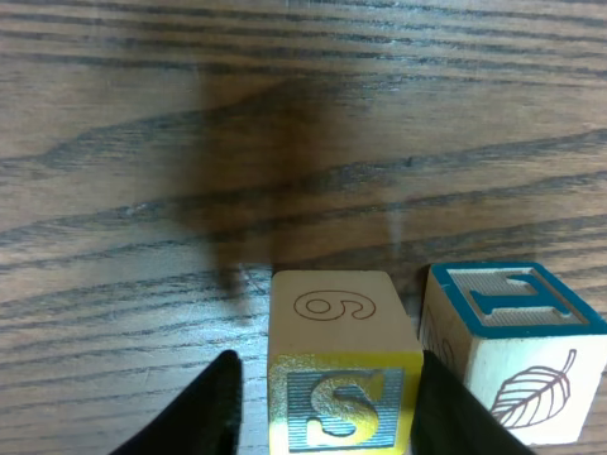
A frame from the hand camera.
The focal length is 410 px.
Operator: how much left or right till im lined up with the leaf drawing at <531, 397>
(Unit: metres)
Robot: Right by 0.044 metres
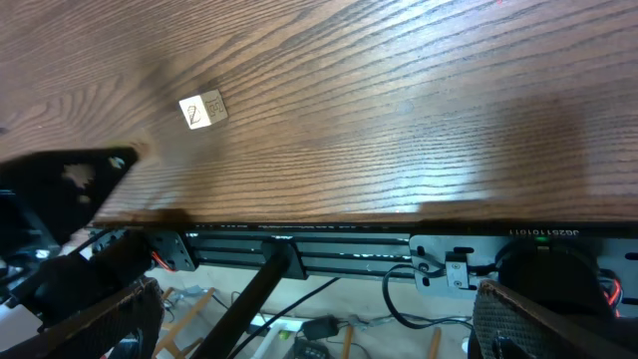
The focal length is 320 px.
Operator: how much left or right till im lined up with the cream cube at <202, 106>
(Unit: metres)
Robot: Left by 0.113 metres
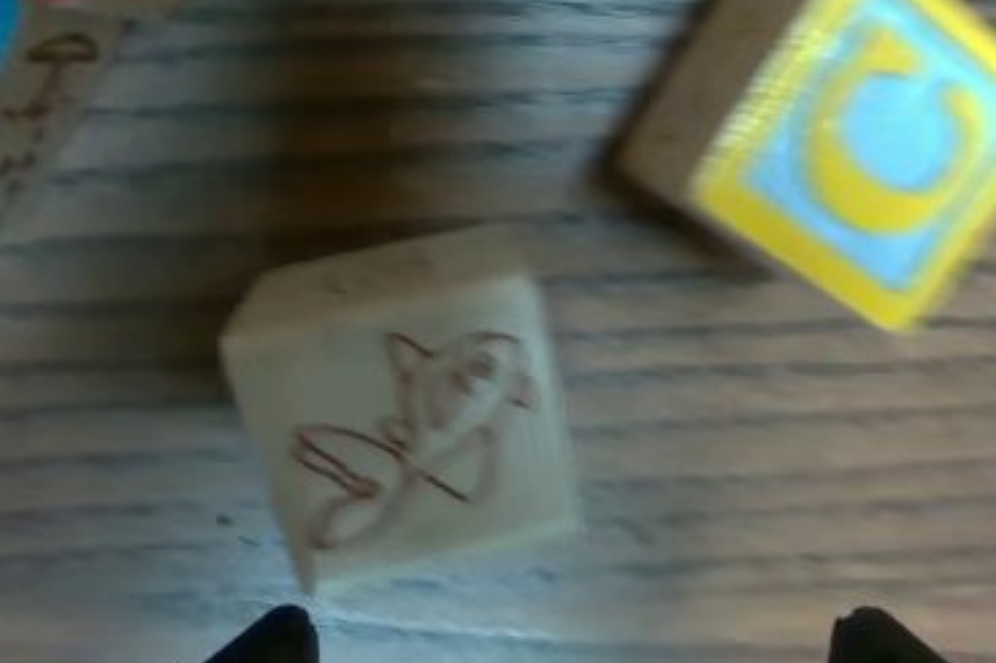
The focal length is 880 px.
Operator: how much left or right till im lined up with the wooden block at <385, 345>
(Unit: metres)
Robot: Left by 0.016 metres
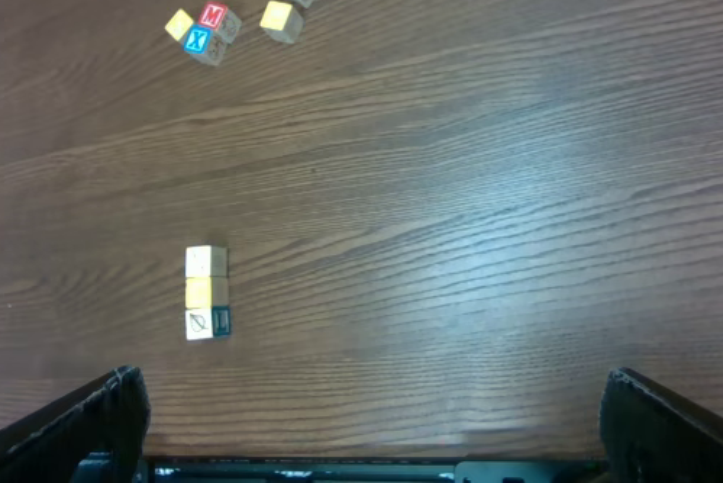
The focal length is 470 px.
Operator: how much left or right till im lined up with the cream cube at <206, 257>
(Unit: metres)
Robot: Left by 0.168 metres
